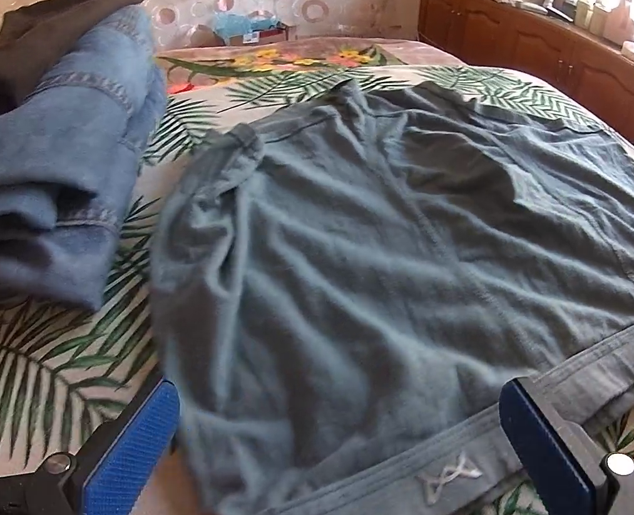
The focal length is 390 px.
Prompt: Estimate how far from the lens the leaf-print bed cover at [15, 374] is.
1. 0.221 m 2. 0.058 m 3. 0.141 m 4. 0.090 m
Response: 3

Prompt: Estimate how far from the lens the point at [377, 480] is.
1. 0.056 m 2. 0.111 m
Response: 2

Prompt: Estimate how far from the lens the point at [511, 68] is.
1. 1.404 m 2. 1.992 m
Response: 1

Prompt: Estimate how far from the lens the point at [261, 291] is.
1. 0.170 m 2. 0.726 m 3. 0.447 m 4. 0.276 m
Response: 1

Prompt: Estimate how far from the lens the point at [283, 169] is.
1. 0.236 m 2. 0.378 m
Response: 1

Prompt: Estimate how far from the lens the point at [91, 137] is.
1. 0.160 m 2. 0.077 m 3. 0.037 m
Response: 1

